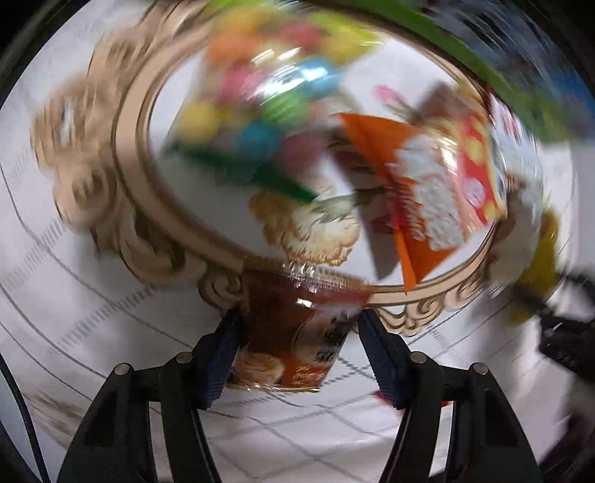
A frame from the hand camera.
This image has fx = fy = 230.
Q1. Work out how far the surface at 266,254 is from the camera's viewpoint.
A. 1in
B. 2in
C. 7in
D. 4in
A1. D.

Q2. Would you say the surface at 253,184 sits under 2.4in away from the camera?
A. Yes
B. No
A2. B.

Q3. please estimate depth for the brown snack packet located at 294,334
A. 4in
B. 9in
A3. A.

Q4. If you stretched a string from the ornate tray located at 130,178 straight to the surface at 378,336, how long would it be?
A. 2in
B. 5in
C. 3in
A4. B.

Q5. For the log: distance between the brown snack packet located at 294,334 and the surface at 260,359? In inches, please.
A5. 1in

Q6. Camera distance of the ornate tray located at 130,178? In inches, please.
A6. 3in

